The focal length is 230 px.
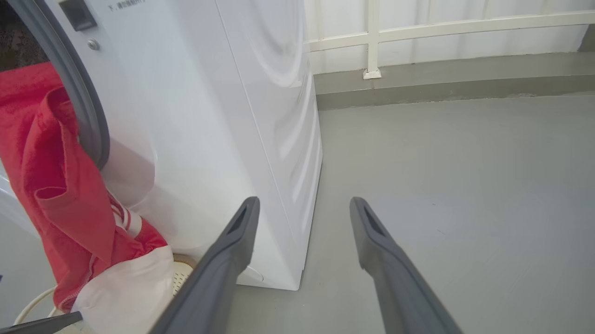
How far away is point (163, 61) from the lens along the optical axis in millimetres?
149

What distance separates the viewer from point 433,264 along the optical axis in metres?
0.386

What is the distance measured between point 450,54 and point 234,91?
0.989 meters

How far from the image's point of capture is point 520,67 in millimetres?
741

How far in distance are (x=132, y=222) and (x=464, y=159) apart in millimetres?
695

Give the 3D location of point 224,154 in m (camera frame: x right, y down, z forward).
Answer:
(-0.063, -0.011, 0.195)

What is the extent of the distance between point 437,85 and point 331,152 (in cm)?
44.6

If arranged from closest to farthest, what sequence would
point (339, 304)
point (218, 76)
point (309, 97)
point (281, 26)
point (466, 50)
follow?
point (218, 76) → point (281, 26) → point (339, 304) → point (309, 97) → point (466, 50)

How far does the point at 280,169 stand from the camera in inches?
11.63

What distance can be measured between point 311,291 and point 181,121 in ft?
1.140

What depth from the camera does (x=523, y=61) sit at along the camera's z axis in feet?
2.504

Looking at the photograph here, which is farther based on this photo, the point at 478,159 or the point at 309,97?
the point at 478,159

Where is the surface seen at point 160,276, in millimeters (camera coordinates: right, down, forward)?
(-175, 139, 284)

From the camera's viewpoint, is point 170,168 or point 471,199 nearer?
point 170,168

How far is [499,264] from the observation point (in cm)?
36.4

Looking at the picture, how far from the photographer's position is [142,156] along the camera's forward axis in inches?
9.51

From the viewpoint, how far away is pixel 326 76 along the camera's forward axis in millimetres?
914

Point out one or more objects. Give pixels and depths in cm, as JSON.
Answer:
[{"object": "washing machine", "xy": [209, 116], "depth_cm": 17.2}]
